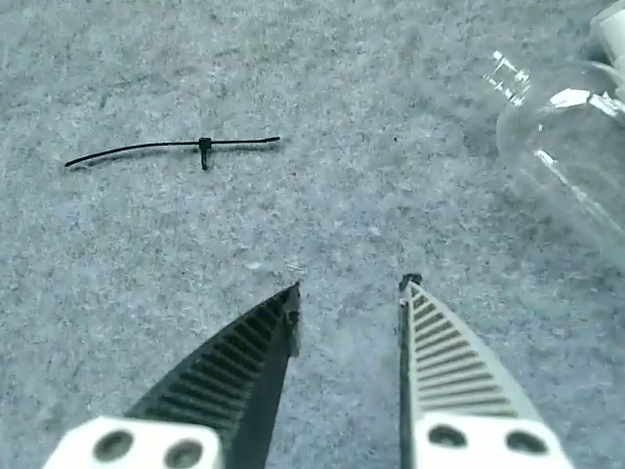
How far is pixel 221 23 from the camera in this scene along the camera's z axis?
0.198 metres

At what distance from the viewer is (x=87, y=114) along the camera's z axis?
215mm

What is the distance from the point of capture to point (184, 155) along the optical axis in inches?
7.87

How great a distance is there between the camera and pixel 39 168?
0.221m

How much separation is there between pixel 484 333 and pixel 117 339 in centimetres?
16.0

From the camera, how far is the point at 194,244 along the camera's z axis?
7.73 inches

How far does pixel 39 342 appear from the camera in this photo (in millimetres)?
216

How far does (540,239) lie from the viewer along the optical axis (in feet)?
0.524

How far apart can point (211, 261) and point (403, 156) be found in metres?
0.093

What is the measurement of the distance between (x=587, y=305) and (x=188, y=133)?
17.3 centimetres

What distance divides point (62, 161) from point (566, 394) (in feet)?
0.786

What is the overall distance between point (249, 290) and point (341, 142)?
0.073m

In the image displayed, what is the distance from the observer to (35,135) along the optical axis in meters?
0.223

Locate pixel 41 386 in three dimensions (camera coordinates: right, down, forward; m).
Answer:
(-0.131, 0.074, 0.214)

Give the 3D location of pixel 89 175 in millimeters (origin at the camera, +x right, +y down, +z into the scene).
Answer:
(-107, -28, 213)

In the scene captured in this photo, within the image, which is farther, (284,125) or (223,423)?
(284,125)

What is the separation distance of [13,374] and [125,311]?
2.88 inches

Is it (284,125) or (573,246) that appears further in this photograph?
(284,125)

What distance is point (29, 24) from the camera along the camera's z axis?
227 mm

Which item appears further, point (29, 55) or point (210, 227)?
point (29, 55)

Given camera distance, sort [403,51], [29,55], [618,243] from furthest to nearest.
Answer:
[29,55], [403,51], [618,243]

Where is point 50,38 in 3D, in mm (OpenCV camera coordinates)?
(-132, -99, 223)

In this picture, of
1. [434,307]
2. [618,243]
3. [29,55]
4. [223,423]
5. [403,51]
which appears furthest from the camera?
[29,55]
